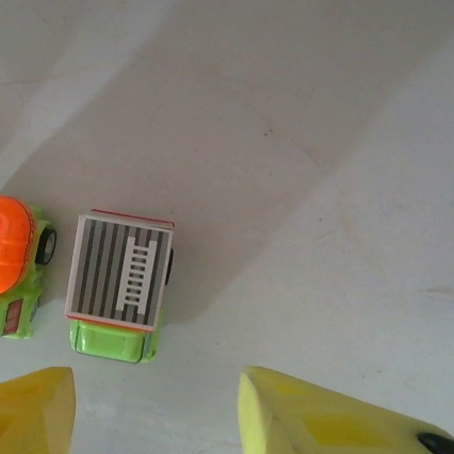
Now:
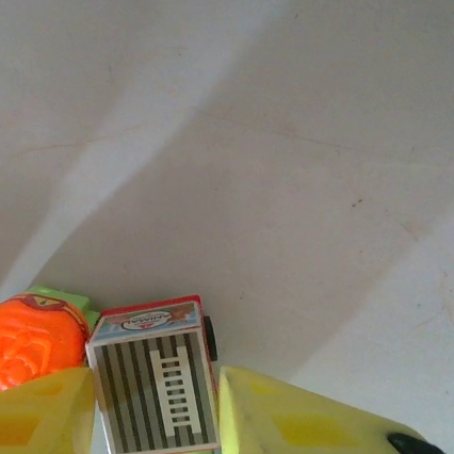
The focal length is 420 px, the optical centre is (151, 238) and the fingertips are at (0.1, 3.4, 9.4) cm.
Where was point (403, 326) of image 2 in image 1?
[307, 237]
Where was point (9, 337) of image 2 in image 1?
out of view
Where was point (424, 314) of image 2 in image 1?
[325, 227]
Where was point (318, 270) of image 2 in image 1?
[236, 188]
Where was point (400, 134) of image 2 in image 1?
[302, 77]
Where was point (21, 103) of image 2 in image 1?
out of view
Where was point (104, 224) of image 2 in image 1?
[57, 148]
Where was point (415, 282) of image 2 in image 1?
[317, 200]
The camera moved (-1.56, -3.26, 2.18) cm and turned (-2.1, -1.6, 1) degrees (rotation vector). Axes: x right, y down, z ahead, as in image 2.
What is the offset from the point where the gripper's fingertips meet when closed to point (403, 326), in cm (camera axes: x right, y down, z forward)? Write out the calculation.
Match in image 1: (307, 237)
Lens distortion: small
Corrected for the turn = (307, 237) rotated by (2.1, 1.6, -1) degrees = (320, 219)
Parallax in y = 219 - 326 = -107 px
Pixels from centre = 219 - 238 = -19 px
Depth = (focal length * move down - pixels from centre * move ahead) / parallax = (420 * (-3.26) - (-19) * 2.18) / (-107) = (-1369.2 - (-41.42)) / (-107) = -1327.78 / (-107) = 12.4 cm
Right of the camera = (x - centre x) * depth / focal length = (403 - 151) * 12.4 / 420 = 7.4 cm
Down from the camera = (y - centre y) * depth / focal length = (326 - 238) * 12.4 / 420 = 2.6 cm
From the fingertips = (right, down, depth) - fingertips = (7.4, 2.6, 12.4) - (0.1, 3.4, 9.4) = (7.3, -0.8, 3.0) cm
Between the fingers? no
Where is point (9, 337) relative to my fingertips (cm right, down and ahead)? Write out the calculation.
Match in image 1: out of view, so can't triangulate
Depth: about 9.5 cm
Right of the camera = (x - centre x) * depth / focal length = (9 - 151) * 9.5 / 420 = -3.2 cm
Down from the camera = (y - centre y) * depth / focal length = (337 - 238) * 9.5 / 420 = 2.2 cm
From the fingertips = (right, down, depth) - fingertips = (-3.2, 2.2, 9.5) - (0.1, 3.4, 9.4) = (-3.3, -1.2, 0.1) cm
Between the fingers? maybe
